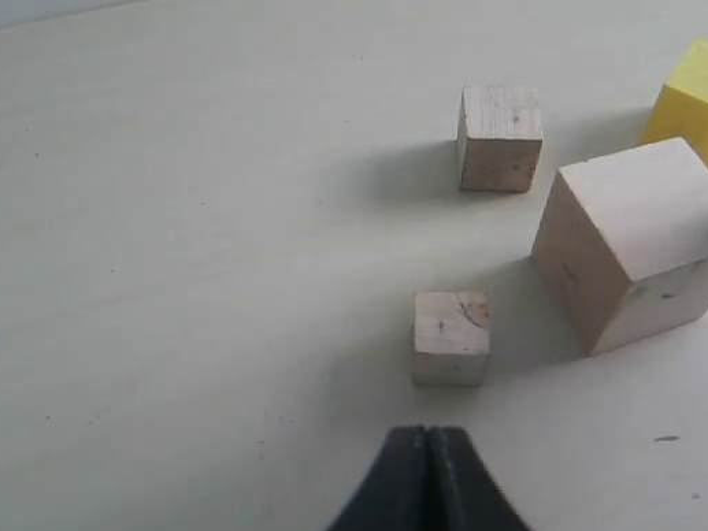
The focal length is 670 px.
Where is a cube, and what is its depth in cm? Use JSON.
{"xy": [642, 238], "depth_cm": 34.2}
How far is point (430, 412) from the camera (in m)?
0.372
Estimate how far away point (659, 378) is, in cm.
39.1
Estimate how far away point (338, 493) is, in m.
0.345
